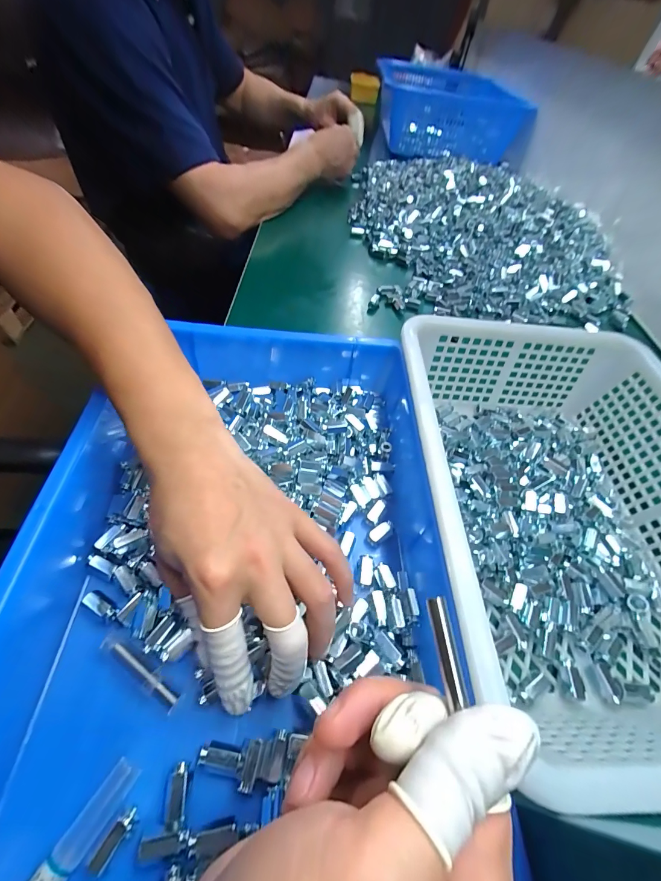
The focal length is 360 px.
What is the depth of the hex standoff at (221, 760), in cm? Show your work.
Edges: (199, 752), (241, 765)
Real span ≈ 2.3 cm
Span in the image = √((241 − 199)² + (765 − 752)²) = 44 px
Distance from the camera = focal length × real span / span in the image = 360 × 2.3 / 44 = 18.8 cm
